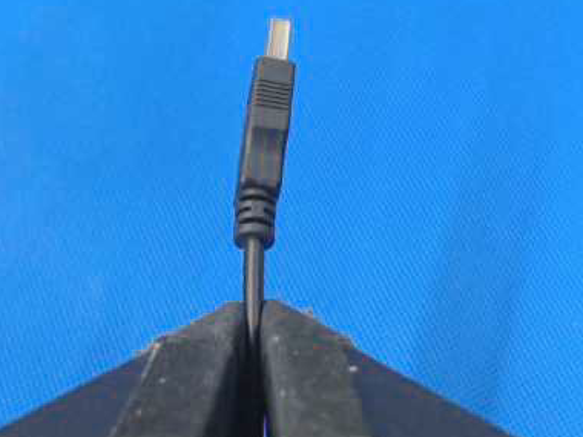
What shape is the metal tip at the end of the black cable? The metal tip is a narrow rectangle.
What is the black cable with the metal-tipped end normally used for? Connecting electronic devices for data or power
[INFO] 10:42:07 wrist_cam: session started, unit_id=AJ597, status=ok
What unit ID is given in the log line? The unit ID is AJ597.
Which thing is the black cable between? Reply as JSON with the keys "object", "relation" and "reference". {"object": "black cable", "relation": "between", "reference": "gripper fingers"}
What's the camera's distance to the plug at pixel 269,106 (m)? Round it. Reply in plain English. The distance from the camera to the plug at pixel 269,106 is 0.17 m.
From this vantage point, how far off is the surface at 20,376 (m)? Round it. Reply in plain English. From where the picture was taken, the surface at 20,376 is about 0.23 m away.
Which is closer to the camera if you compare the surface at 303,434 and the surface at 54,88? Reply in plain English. In this photo, of the surface at 303,434 and the surface at 54,88, the one closer to the camera is the surface at 303,434.
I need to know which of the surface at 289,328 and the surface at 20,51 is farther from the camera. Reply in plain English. Between the surface at 289,328 and the surface at 20,51, the object deeper in the scene is the surface at 20,51.
